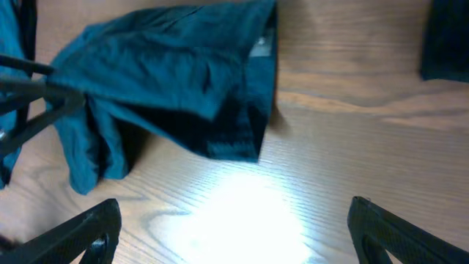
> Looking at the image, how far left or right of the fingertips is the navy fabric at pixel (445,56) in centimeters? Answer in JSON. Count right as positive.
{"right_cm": 20.9}
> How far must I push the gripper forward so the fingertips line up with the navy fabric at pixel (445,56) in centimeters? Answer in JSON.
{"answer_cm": 17.2}
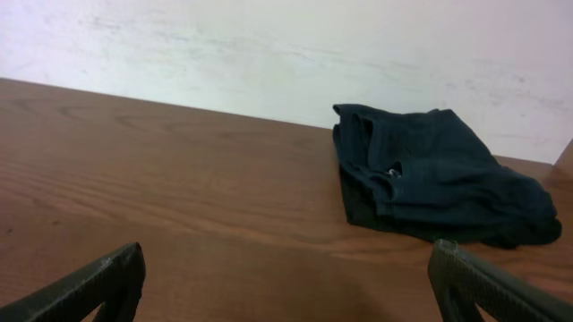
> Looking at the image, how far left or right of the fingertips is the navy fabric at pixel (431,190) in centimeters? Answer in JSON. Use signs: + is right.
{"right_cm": 17.2}
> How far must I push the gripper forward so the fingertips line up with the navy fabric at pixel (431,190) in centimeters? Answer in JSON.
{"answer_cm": 22.5}
